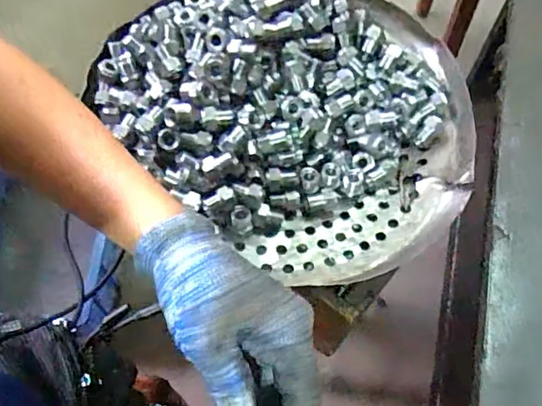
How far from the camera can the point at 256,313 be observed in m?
0.27

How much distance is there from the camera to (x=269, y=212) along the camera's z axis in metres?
0.52

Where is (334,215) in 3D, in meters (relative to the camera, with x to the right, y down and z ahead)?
(0.064, 0.015, 0.538)

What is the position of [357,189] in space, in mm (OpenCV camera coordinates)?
(85, -10, 538)

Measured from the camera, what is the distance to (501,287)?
44.5 centimetres

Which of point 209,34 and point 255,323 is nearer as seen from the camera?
point 255,323

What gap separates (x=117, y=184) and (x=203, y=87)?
216 mm

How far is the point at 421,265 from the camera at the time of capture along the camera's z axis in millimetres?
1036

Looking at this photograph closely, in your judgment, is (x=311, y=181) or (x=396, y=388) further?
(x=396, y=388)

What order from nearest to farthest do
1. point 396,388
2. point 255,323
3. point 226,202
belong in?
point 255,323, point 226,202, point 396,388

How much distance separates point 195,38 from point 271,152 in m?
0.14

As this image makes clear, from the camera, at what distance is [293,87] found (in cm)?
53.8

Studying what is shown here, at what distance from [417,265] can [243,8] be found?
63.5 cm

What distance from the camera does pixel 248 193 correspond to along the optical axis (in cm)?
49.7

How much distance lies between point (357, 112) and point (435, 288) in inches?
23.13

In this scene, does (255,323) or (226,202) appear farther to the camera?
(226,202)

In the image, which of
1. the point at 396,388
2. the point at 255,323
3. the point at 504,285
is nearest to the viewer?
the point at 255,323

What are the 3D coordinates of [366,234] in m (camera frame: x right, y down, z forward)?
(0.093, 0.033, 0.522)

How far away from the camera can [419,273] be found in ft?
3.40

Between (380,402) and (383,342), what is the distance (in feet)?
0.38

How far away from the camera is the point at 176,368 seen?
0.97 metres

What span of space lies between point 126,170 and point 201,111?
198mm

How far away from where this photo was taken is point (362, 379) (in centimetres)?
98.4
